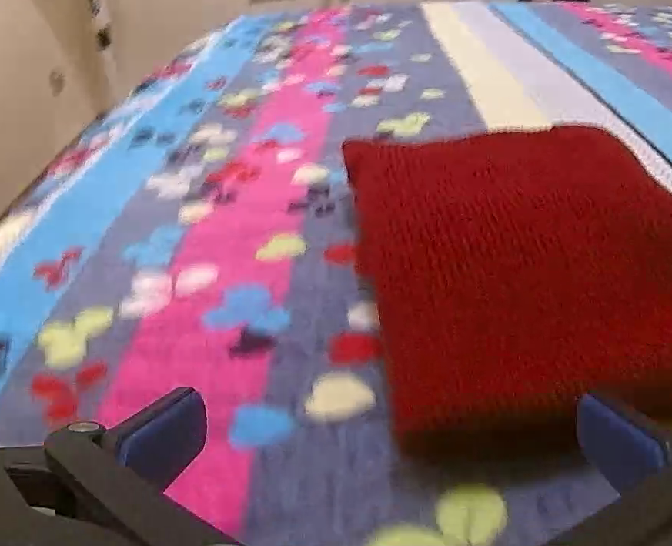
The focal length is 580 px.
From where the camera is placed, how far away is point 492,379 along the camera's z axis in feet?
0.901

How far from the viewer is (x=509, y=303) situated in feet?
1.015

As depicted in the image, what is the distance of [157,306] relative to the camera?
0.447 meters

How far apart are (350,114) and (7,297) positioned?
1.680 feet

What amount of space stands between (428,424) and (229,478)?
0.391 feet

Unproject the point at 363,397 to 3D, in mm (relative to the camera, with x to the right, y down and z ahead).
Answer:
(16, 77, 347)

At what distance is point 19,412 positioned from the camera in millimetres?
354

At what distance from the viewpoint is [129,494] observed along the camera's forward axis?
2.95 inches

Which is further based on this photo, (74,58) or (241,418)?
(74,58)

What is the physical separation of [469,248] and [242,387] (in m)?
0.169

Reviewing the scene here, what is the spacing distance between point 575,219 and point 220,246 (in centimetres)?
31.3

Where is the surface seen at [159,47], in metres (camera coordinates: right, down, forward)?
(-0.705, -0.868, 2.048)

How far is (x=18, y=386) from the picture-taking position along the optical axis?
1.234 ft

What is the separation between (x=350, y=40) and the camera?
46.86 inches

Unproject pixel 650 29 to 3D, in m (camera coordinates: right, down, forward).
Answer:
(0.792, -0.624, 1.211)

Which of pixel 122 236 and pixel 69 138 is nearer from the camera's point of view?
pixel 122 236

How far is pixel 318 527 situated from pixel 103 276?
12.69 inches

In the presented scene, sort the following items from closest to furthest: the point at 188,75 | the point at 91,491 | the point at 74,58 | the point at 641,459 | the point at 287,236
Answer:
the point at 91,491, the point at 641,459, the point at 287,236, the point at 188,75, the point at 74,58

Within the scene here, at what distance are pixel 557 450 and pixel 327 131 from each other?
1.799ft

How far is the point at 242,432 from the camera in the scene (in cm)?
33.2

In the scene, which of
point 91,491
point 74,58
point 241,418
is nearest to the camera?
point 91,491

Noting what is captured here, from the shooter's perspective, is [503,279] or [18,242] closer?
[503,279]

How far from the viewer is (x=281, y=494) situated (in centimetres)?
29.4
